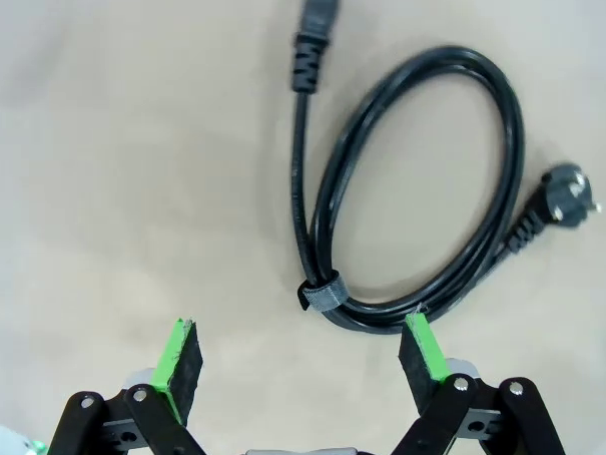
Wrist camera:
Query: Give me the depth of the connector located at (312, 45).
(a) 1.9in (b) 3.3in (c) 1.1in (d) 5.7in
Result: d
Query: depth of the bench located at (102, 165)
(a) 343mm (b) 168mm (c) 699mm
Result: b
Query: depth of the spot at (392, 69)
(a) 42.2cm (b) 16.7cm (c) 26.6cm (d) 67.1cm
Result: b
